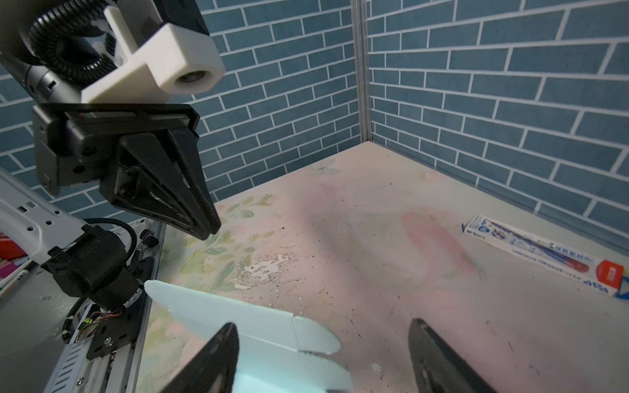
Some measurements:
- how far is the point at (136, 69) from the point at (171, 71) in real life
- 0.024 m
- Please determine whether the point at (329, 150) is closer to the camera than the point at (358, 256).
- no
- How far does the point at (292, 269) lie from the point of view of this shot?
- 0.425 m
